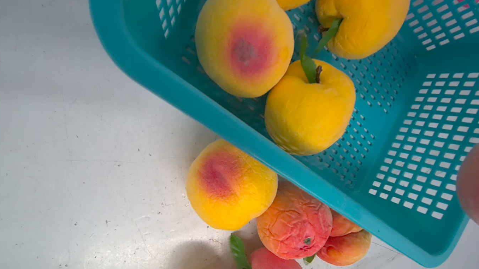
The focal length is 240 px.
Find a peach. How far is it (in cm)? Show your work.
Pixel: (245, 29)
Edges: (207, 0), (282, 75)
Size in pixels = √((282 - 207)² + (75 - 0)²) = 106 px
Real size ≈ 7.1 cm
Depth = focal length · real size / size in pixels = 240 · 7.1 / 106 = 16.1 cm
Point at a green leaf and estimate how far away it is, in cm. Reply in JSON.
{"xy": [235, 241], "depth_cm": 26.2}
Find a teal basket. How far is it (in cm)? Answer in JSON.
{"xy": [447, 84], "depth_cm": 28.3}
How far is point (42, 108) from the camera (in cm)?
18.6
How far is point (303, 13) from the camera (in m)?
0.237
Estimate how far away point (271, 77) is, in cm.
17.7
